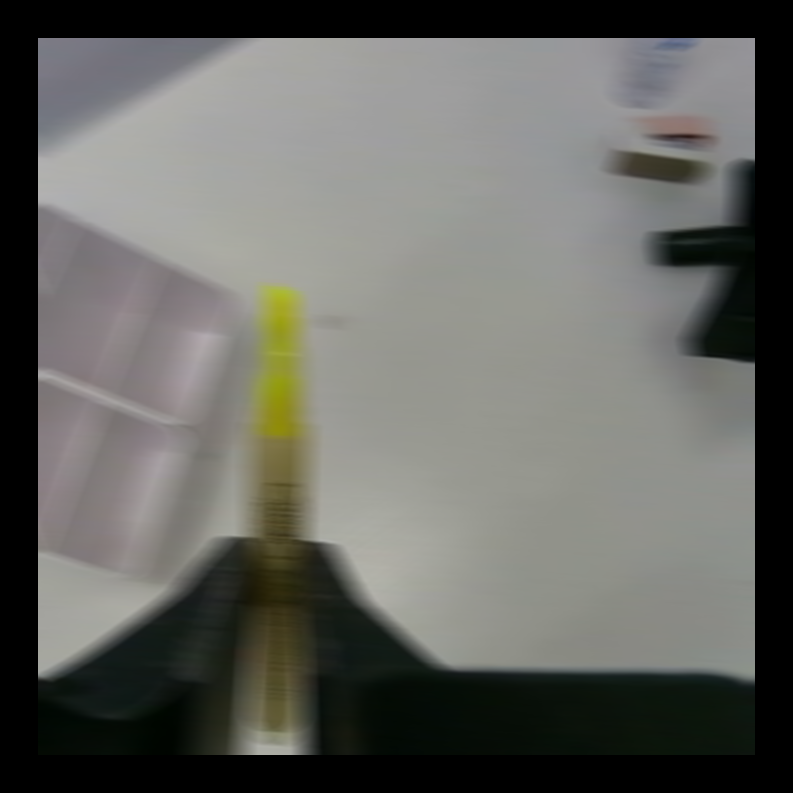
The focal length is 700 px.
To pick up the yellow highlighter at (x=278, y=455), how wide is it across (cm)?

1.0 cm

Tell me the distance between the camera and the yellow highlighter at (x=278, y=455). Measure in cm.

12.8 cm

